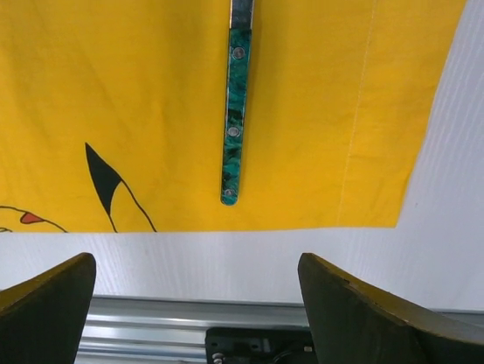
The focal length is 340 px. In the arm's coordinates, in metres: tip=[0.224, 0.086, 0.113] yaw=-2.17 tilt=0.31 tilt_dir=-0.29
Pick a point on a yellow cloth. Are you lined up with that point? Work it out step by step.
Yellow cloth: at (36, 78)
Going straight down, the gripper lands at: (212, 159)
Gap right in the image ≈ -0.110 m
Gap up in the image ≈ 0.051 m
Image right, in the arm's axes = (cos(yaw), sin(yaw)) = (cos(-2.17), sin(-2.17)) = (-0.564, -0.826)
Image up, in the arm's axes = (-sin(yaw), cos(yaw)) = (0.826, -0.564)
Move = gap right × image right + gap up × image up = -0.110 × (-0.564, -0.826) + 0.051 × (0.826, -0.564) = (0.104, 0.062) m
Target = tip + move = (0.224, 0.086) + (0.104, 0.062) = (0.328, 0.148) m
Length of the move = √(0.104² + 0.062²) = 0.121 m
Lined up (within 0.02 m)? 0.121 ≥ 0.02, so no
